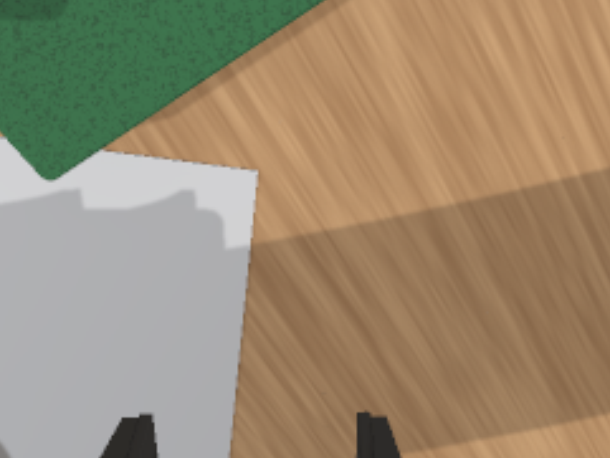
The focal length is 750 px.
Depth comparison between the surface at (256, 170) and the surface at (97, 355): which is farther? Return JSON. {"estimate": "surface at (97, 355)"}
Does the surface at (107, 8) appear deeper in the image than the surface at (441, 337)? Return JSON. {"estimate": false}
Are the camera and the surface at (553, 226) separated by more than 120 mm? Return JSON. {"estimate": true}
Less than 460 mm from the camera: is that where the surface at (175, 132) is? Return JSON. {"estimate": true}
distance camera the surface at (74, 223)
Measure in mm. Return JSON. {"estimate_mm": 275}
